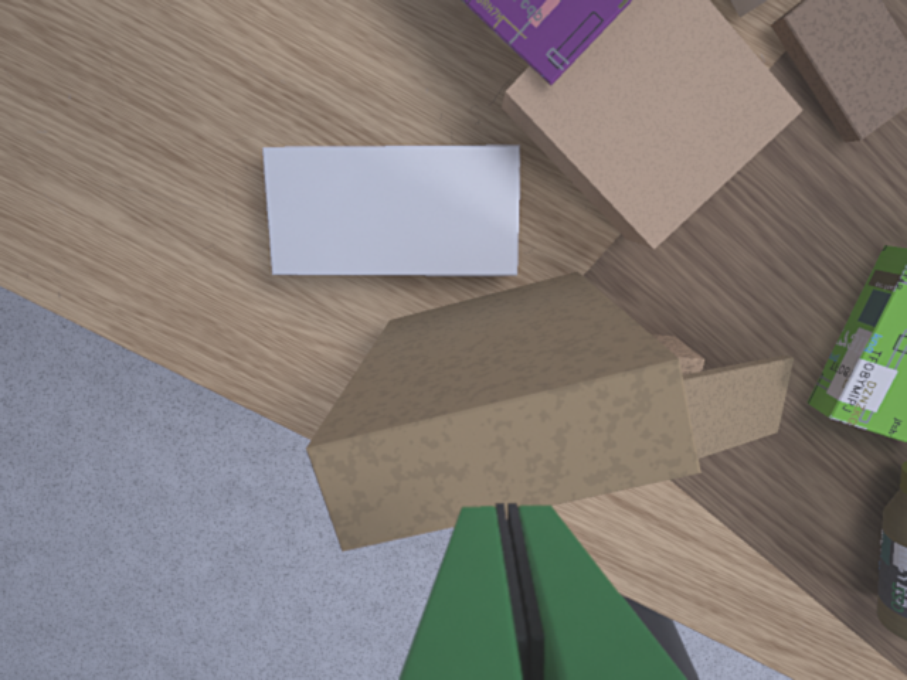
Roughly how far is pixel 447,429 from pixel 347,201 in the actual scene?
17.7 cm
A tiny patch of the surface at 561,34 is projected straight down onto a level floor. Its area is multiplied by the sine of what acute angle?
72 deg
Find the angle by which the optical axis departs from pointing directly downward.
14 deg
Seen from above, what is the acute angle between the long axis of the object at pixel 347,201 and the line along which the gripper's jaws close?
1 deg
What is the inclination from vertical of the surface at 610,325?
0 deg
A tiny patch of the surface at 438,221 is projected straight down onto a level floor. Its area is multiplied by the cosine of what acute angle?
0 deg
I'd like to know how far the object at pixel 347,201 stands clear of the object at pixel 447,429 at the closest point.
1.0 cm
